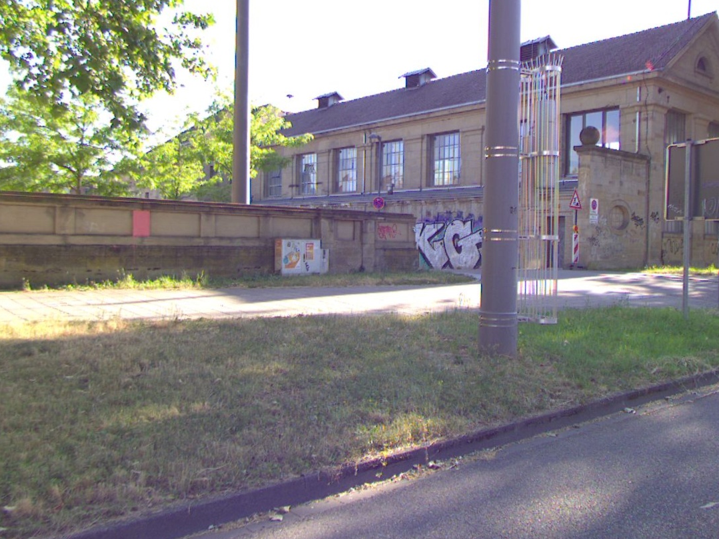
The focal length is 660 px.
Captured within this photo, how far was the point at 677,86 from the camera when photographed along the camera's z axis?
28.0 m

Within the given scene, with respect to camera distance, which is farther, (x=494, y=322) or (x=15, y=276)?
(x=15, y=276)

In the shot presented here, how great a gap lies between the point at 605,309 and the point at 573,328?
274 centimetres

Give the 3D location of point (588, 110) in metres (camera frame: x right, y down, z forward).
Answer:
(10.38, -6.93, 29.78)

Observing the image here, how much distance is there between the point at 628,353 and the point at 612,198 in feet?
64.2

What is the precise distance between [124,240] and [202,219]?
1.80 meters

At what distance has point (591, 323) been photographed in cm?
935

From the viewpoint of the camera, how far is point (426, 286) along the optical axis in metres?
14.0

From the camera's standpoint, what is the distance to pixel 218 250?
588 inches

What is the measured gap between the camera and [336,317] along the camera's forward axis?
9.73 meters

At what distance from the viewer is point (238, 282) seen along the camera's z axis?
13600mm

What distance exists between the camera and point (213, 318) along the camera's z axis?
9065 mm

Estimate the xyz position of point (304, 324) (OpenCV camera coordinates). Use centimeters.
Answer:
(-75, 72, 903)

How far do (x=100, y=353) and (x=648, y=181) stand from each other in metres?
25.3

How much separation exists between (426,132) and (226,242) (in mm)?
24139

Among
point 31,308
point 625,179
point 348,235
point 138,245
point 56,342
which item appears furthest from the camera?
point 625,179

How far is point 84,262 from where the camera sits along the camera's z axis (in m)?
13.1

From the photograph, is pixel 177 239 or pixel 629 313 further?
pixel 177 239

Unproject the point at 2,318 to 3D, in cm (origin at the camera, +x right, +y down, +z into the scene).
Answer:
(-455, 59, 846)

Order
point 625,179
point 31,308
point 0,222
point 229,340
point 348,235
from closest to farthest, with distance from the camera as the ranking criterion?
point 229,340 < point 31,308 < point 0,222 < point 348,235 < point 625,179

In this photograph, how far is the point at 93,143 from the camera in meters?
19.6

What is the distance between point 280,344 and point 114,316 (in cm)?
244

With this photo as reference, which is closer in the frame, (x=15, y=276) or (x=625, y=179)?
(x=15, y=276)
